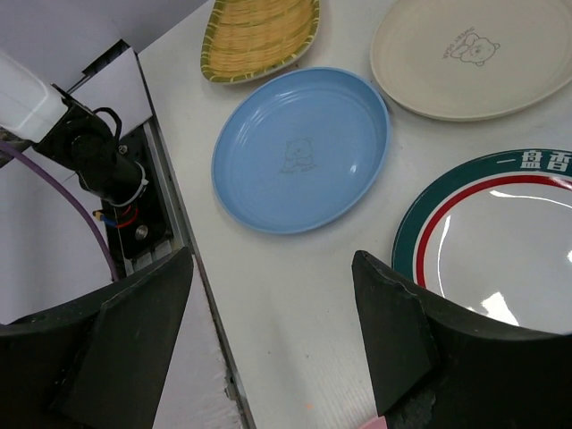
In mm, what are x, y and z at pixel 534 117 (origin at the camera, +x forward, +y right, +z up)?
(305, 220, 90)

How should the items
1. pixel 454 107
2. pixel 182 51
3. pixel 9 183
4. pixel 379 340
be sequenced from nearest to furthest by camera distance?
pixel 379 340
pixel 454 107
pixel 182 51
pixel 9 183

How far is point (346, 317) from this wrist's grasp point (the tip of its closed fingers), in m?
0.18

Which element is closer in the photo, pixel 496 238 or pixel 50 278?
pixel 496 238

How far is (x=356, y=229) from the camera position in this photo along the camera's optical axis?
13.17 inches

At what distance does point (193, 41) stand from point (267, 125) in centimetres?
25.1

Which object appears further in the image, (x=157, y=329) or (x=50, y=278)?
(x=50, y=278)

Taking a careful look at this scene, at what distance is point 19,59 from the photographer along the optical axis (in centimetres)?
58.2

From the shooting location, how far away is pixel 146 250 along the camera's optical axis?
42.6cm

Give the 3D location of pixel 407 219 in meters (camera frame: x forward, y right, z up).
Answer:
(0.299, 0.103, 0.000)

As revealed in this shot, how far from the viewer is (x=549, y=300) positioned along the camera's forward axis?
25.3cm

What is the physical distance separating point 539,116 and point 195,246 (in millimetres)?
368

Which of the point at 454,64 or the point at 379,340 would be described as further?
the point at 454,64

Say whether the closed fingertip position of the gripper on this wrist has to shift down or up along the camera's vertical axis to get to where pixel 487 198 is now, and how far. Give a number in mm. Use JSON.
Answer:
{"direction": "up", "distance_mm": 34}

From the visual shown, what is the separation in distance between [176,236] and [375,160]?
249mm

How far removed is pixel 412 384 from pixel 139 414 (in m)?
0.07

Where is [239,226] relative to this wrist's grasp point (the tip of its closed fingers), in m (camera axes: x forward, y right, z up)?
(0.240, -0.046, 0.009)

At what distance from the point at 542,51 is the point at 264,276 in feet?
1.11

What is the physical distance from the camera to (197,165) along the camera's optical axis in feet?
1.48

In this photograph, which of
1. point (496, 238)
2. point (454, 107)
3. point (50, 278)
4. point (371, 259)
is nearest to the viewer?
point (371, 259)

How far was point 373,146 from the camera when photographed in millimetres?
351

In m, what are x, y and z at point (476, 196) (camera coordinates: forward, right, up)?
(0.295, 0.162, 0.020)

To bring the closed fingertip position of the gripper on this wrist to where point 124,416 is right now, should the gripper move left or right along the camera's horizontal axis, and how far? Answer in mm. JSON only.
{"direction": "left", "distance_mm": 35}

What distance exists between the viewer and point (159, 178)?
18.60 inches

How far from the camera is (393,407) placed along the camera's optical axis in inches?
3.72

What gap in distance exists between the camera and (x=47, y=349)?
0.06 metres

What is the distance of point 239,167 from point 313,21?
0.20m
